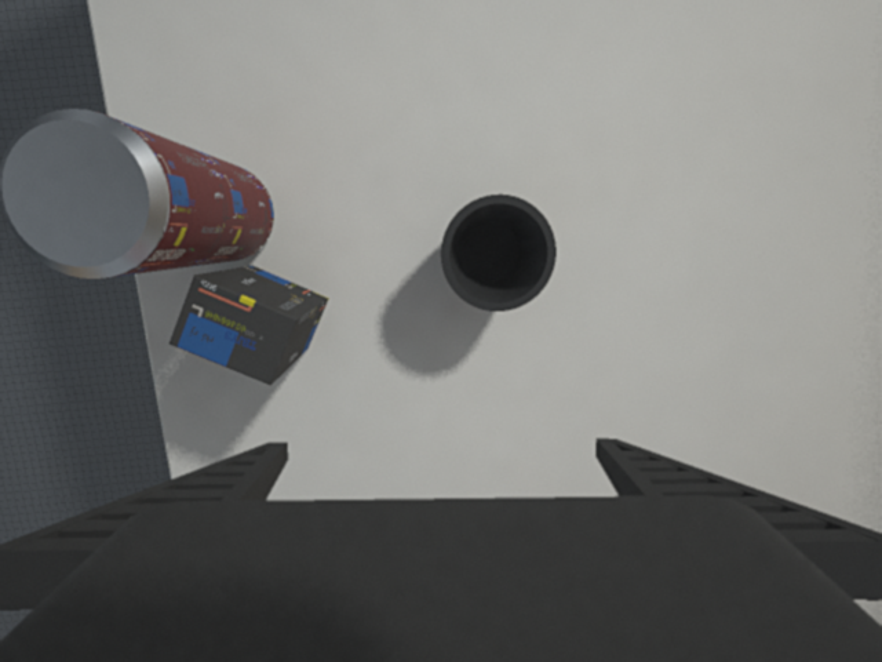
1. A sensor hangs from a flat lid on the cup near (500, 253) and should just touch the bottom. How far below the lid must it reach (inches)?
1.7
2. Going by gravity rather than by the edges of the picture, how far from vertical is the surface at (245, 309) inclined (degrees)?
90
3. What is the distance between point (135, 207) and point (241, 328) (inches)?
2.9
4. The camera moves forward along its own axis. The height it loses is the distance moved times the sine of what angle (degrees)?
80
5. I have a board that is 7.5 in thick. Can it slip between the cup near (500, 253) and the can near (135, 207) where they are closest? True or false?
false
